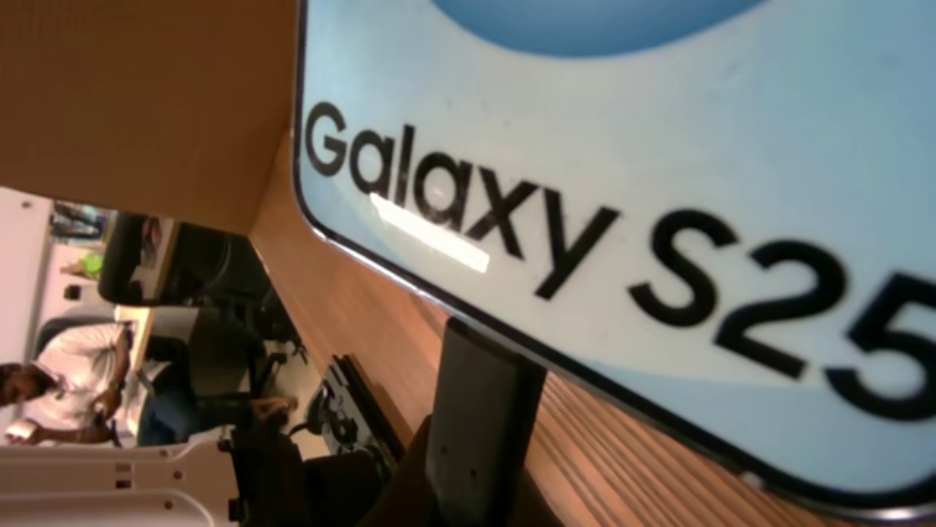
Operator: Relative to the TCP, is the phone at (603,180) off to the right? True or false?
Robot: True.
